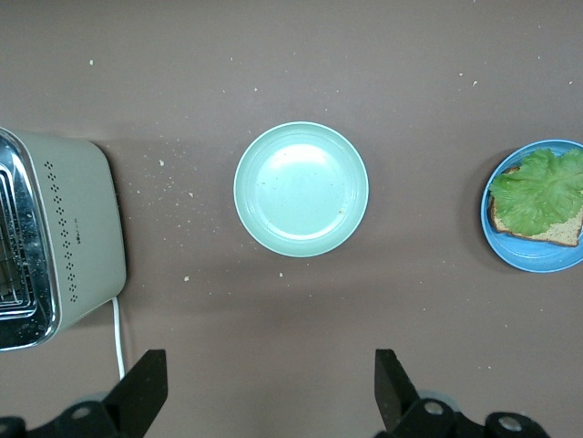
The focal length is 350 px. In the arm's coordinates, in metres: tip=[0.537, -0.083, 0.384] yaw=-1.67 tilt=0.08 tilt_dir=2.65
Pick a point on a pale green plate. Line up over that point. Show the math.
Pale green plate: pixel (301, 177)
Spot straight below the gripper: (295, 223)
Error right in the picture ≈ 0.009 m
Error up in the picture ≈ 0.068 m
Picture right, in the arm's axes = (cos(yaw), sin(yaw)) = (cos(-1.67), sin(-1.67)) = (-0.099, -0.995)
Picture up, in the arm's axes = (-sin(yaw), cos(yaw)) = (0.995, -0.099)
Move = error right * picture right + error up * picture up = 0.009 * (-0.099, -0.995) + 0.068 * (0.995, -0.099) = (0.067, -0.016) m
Goal = tip + move = (0.537, -0.083) + (0.067, -0.016) = (0.604, -0.099) m
Length of the move = sqrt(0.067^2 + (-0.016)^2) = 0.069 m
Lined up already (within 0.02 m)? 0.069 >= 0.02, so no
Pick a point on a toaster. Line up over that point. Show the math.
Toaster: pixel (61, 251)
Spot straight below the gripper: (295, 223)
Error right in the picture ≈ -0.260 m
Error up in the picture ≈ -0.004 m
Picture right, in the arm's axes = (cos(yaw), sin(yaw)) = (cos(-1.67), sin(-1.67)) = (-0.099, -0.995)
Picture up, in the arm's axes = (-sin(yaw), cos(yaw)) = (0.995, -0.099)
Move = error right * picture right + error up * picture up = -0.260 * (-0.099, -0.995) + (-0.004) * (0.995, -0.099) = (0.022, 0.259) m
Goal = tip + move = (0.537, -0.083) + (0.022, 0.259) = (0.559, 0.176) m
Length of the move = sqrt(0.022^2 + 0.259^2) = 0.260 m
Lined up already (within 0.02 m)? 0.260 >= 0.02, so no
